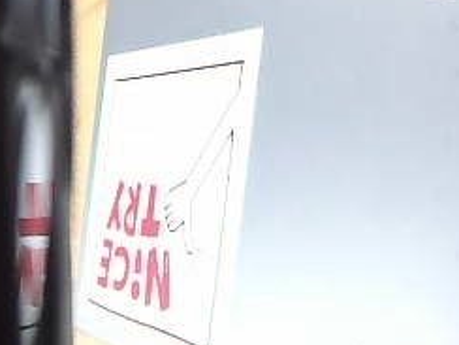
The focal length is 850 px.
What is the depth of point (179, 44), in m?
0.254
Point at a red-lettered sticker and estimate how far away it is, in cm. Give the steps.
Location: (170, 187)
Opposite edges: (151, 326), (185, 42)
Span in the image = √((185 - 151)² + (326 - 42)²) = 286 px
Actual span ≈ 8.4 cm
Depth = focal length · actual span / span in the image = 850 · 8.4 / 286 = 25.0 cm
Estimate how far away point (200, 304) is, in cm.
23.0
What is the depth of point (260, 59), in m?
0.217
